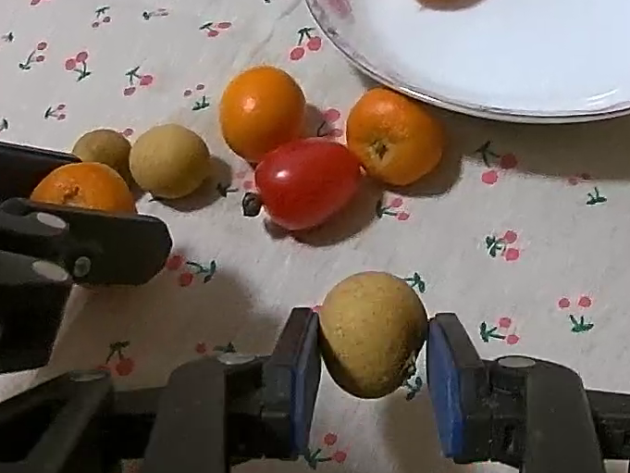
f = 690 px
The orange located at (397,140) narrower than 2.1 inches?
Yes.

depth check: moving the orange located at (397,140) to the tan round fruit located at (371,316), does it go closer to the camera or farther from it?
Closer.

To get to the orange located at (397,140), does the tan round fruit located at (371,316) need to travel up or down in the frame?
Up.

